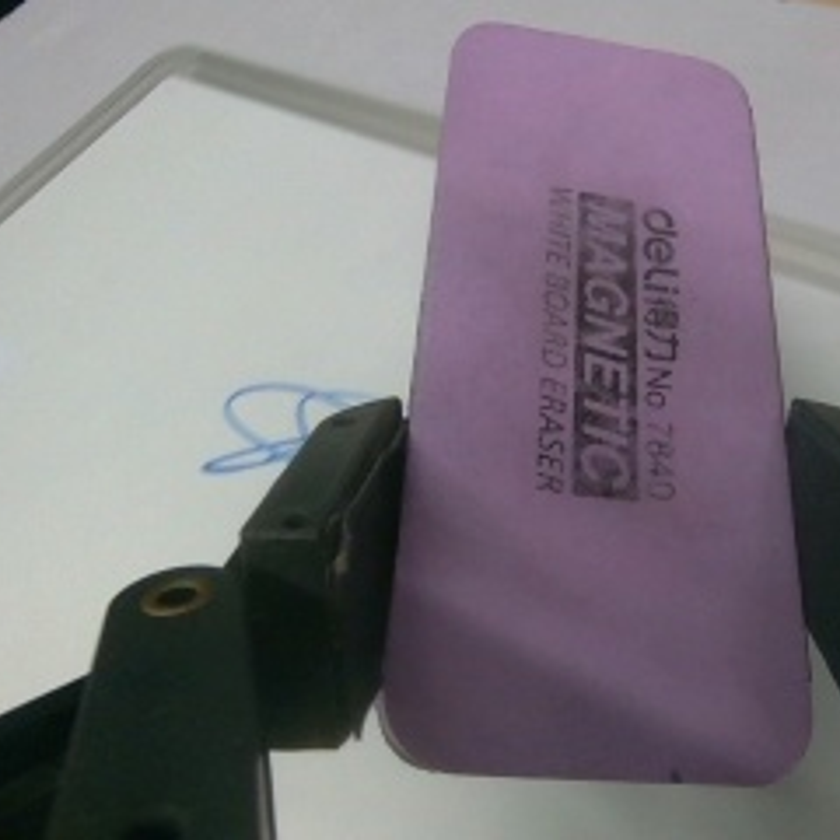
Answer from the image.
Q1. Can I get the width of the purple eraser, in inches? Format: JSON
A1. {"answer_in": 1.8}

